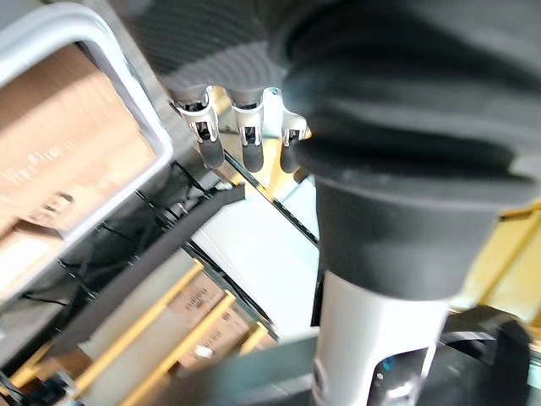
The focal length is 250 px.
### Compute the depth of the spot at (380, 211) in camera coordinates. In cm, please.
6.1 centimetres

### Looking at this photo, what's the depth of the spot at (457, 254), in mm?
64 millimetres

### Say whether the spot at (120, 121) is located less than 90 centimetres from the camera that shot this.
Yes

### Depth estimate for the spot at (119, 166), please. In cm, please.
51.4 centimetres

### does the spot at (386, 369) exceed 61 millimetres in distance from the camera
Yes

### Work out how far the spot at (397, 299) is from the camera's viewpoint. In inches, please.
2.8 inches

